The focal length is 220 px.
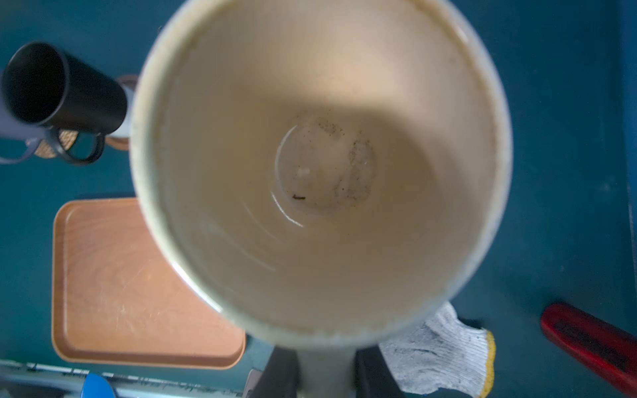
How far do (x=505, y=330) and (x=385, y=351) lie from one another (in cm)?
14.5

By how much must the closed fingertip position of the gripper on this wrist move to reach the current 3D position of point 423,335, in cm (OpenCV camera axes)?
(12.7, 12.3, 17.9)

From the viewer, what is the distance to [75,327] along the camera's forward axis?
13.38 inches

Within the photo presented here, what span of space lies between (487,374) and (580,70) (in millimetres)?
360

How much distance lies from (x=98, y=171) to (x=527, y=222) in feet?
1.995

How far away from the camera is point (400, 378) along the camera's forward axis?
0.275 meters

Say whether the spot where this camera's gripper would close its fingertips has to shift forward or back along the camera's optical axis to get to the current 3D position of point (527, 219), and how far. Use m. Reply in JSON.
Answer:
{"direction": "forward", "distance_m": 0.179}

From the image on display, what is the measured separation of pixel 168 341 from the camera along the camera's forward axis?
1.053ft

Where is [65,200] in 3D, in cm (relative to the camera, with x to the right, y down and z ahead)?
(-40.3, 2.5, 35.3)

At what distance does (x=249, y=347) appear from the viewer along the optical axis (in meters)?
0.308

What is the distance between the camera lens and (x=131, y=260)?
1.091 feet

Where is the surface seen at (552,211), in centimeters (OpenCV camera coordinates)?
(28.1, 3.2, 27.1)

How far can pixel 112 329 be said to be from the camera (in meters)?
0.332

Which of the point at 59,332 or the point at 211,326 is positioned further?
the point at 59,332

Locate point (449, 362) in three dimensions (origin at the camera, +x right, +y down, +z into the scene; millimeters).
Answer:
(154, 198, 266)

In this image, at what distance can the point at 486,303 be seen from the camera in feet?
0.900

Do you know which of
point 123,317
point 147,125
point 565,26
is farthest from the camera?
point 123,317

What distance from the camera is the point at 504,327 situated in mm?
271

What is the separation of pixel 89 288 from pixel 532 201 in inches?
24.70

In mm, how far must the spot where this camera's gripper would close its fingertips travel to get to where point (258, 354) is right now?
283

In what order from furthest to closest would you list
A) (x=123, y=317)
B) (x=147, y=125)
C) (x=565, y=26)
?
(x=123, y=317), (x=565, y=26), (x=147, y=125)

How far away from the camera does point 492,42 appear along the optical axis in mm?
287

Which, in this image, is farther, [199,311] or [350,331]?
[199,311]

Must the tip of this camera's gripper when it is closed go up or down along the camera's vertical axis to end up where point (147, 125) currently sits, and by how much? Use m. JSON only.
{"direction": "up", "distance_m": 0.063}

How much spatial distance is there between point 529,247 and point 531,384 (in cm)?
15.0

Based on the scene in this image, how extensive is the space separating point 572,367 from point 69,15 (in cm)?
85.0

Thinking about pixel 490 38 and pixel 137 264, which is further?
pixel 137 264
